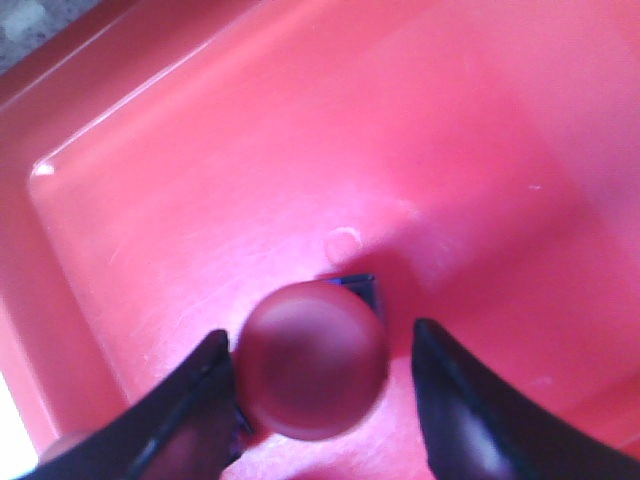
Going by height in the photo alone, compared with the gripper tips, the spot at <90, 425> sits lower.
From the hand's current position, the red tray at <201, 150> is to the left.
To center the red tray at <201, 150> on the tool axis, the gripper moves 54 mm to the left and 28 mm up.
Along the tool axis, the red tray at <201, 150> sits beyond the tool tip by 112 mm.
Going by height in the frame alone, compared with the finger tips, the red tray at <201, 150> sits higher.
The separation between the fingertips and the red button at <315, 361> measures 3 mm.
